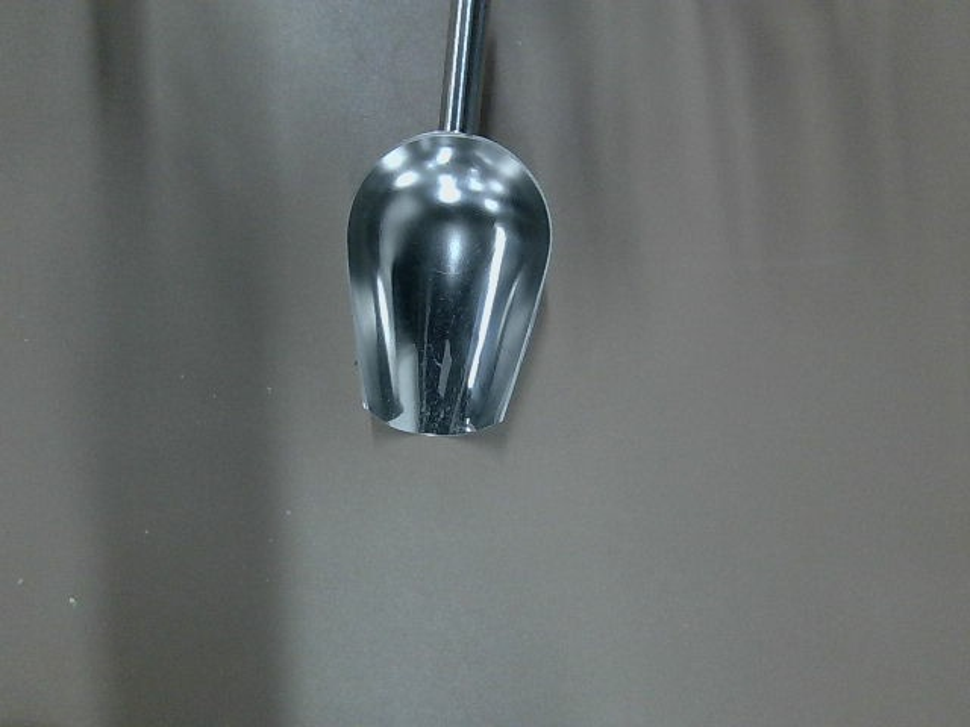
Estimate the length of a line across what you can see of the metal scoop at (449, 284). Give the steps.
Actual size ~ 18.8 cm
Edge pixels: (449, 40), (449, 433)
Apparent size = 433 - 40 = 393 px
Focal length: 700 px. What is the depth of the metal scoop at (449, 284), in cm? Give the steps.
Depth = focal length * actual size / apparent size = 700 * 18.8 / 393 = 33.5 cm
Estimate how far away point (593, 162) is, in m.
0.38
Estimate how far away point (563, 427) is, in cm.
37.0
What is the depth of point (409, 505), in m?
0.36
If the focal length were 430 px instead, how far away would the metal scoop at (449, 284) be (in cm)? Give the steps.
Depth = focal length * actual size / apparent size = 430 * 18.8 / 393 = 20.6 cm
